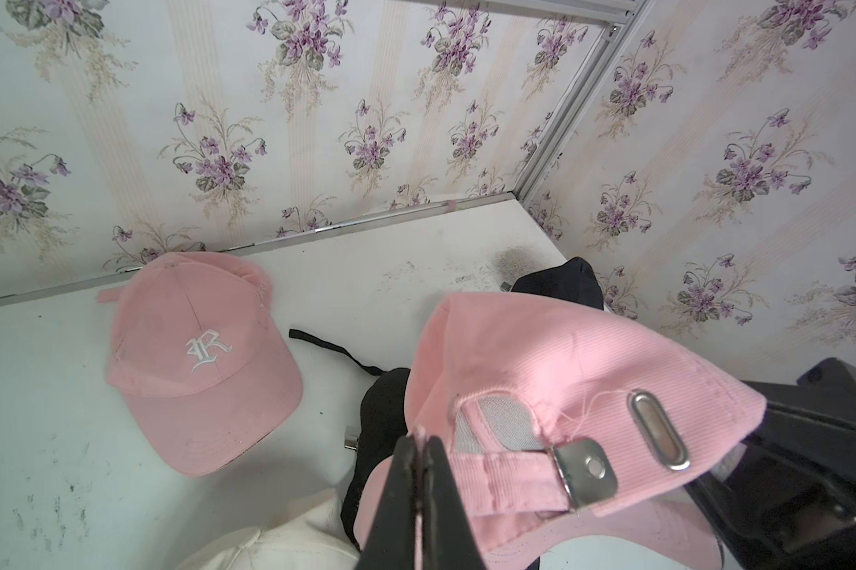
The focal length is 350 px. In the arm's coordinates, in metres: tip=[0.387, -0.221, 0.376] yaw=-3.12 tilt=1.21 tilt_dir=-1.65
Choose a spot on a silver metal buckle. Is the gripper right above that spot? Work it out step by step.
Silver metal buckle: pixel (586, 473)
Where the gripper would land: (335, 542)
Error right in the picture ≈ 0.061 m
Error up in the picture ≈ 0.002 m
Picture right, in the arm's axes = (cos(yaw), sin(yaw)) = (cos(-3.12), sin(-3.12)) = (-1.000, -0.022)
Picture up, in the arm's axes = (-sin(yaw), cos(yaw)) = (0.022, -1.000)
Move = error right * picture right + error up * picture up = 0.061 * (-1.000, -0.022) + 0.002 * (0.022, -1.000) = (-0.061, -0.003) m
Target = tip + move = (0.387, -0.221) + (-0.061, -0.003) = (0.326, -0.224) m
Length of the move = sqrt((-0.061)^2 + (-0.003)^2) = 0.061 m
Lined up (within 0.02 m)? 0.061 >= 0.02, so no
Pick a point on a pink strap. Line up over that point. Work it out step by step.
Pink strap: pixel (504, 481)
Where the gripper would land: (335, 542)
Error right in the picture ≈ 0.029 m
Error up in the picture ≈ -0.003 m
Picture right, in the arm's axes = (cos(yaw), sin(yaw)) = (cos(-3.12), sin(-3.12)) = (-1.000, -0.022)
Picture up, in the arm's axes = (-sin(yaw), cos(yaw)) = (0.022, -1.000)
Move = error right * picture right + error up * picture up = 0.029 * (-1.000, -0.022) + (-0.003) * (0.022, -1.000) = (-0.029, 0.002) m
Target = tip + move = (0.387, -0.221) + (-0.029, 0.002) = (0.358, -0.219) m
Length of the move = sqrt((-0.029)^2 + 0.002^2) = 0.029 m
Lined up before moving (within 0.02 m)? 0.029 >= 0.02, so no
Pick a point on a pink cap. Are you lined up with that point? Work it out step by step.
Pink cap: pixel (204, 372)
Where the gripper would land: (335, 542)
Error right in the picture ≈ -0.163 m
Error up in the picture ≈ 0.140 m
Picture right, in the arm's axes = (cos(yaw), sin(yaw)) = (cos(-3.12), sin(-3.12)) = (-1.000, -0.022)
Picture up, in the arm's axes = (-sin(yaw), cos(yaw)) = (0.022, -1.000)
Move = error right * picture right + error up * picture up = -0.163 * (-1.000, -0.022) + 0.140 * (0.022, -1.000) = (0.166, -0.136) m
Target = tip + move = (0.387, -0.221) + (0.166, -0.136) = (0.553, -0.357) m
Length of the move = sqrt(0.166^2 + (-0.136)^2) = 0.215 m
Lined up (within 0.02 m)? 0.215 >= 0.02, so no
